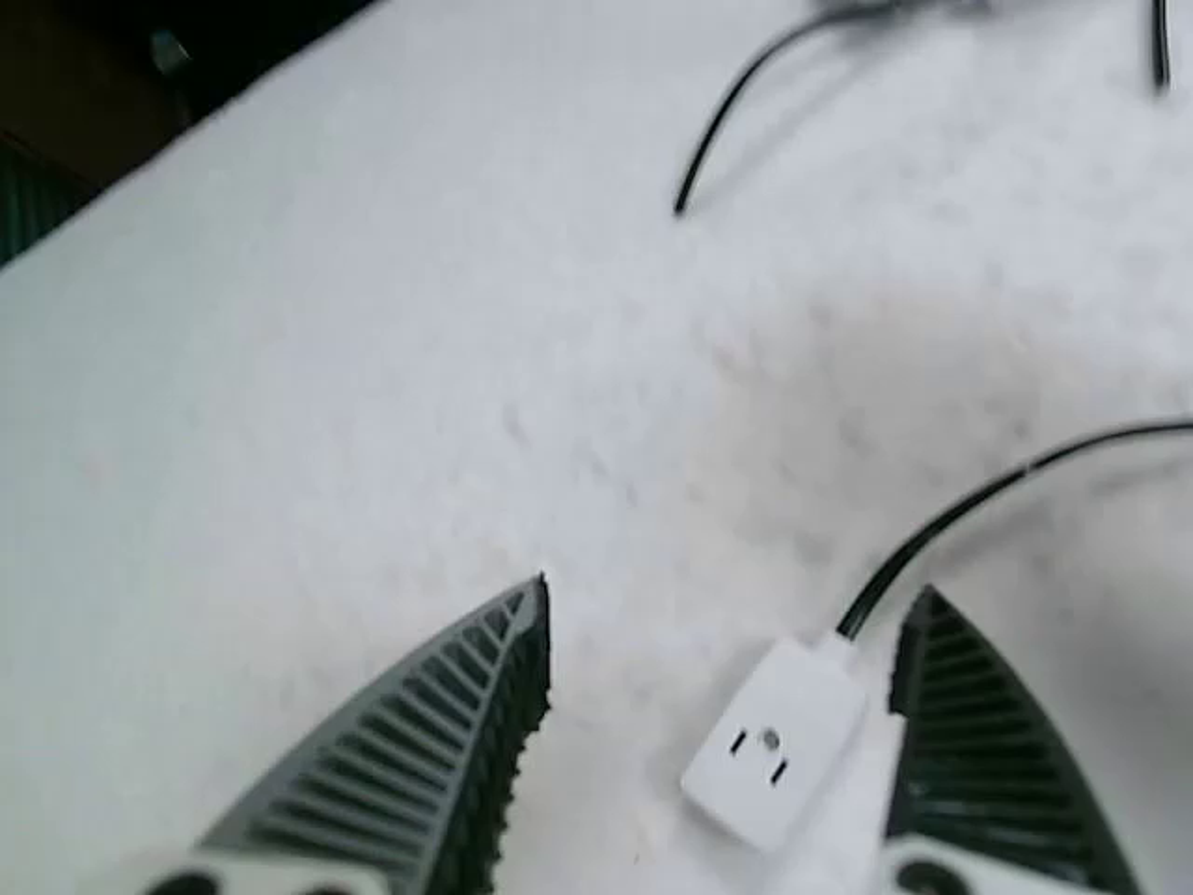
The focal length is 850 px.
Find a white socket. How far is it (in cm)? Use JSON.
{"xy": [781, 741], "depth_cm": 20.4}
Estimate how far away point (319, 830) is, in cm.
8.3
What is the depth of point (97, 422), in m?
0.330
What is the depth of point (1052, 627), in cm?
20.0
